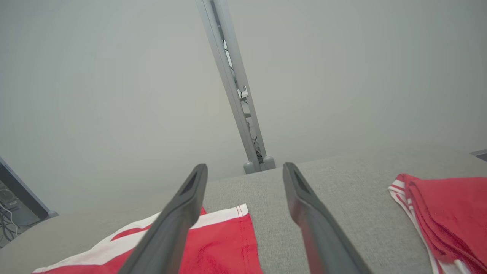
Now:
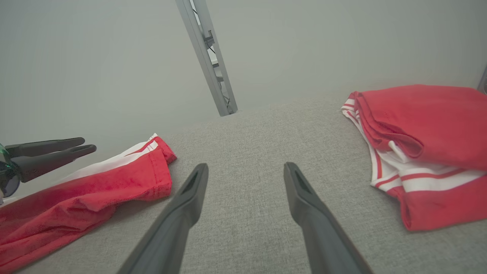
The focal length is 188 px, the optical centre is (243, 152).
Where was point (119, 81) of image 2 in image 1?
[158, 128]
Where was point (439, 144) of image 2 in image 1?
out of view
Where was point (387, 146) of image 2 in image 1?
[453, 263]
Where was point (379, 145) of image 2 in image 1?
[442, 257]
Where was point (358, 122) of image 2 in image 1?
[412, 214]
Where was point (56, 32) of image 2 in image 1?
[107, 86]
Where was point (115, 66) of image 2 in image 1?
[156, 115]
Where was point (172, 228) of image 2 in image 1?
on the gripper
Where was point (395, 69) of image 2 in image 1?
[433, 119]
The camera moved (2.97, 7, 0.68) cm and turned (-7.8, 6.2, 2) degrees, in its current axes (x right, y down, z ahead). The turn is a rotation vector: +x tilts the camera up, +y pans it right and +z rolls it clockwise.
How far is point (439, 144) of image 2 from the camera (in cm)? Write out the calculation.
In image 1: out of view, so can't triangulate
Depth ~ 13.4 cm
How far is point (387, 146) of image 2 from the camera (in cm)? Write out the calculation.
In image 1: (453, 263)
Lens distortion: too large to triangulate
Depth ~ 17.0 cm
